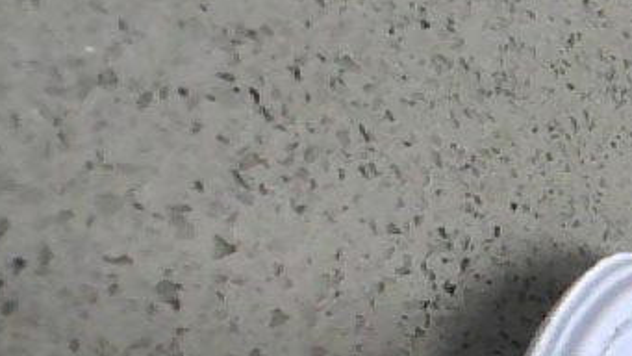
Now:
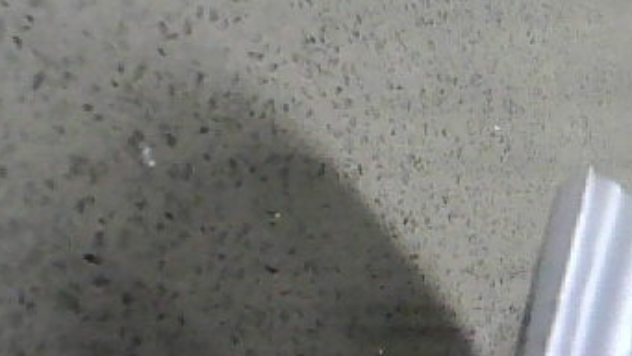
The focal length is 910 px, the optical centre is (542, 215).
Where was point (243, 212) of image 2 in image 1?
out of view
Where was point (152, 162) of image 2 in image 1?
out of view
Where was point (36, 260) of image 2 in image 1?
out of view
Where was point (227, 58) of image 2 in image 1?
out of view
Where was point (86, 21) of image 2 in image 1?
out of view
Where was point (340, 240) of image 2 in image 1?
out of view
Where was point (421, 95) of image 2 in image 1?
out of view
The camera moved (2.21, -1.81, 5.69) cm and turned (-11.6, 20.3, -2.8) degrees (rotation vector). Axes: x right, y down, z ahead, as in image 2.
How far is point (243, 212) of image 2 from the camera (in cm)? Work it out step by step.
Same point in image 1: out of view, so can't triangulate
Depth ≈ 19.2 cm
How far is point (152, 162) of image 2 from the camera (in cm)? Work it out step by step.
Same point in image 1: out of view, so can't triangulate
Depth ≈ 16.9 cm
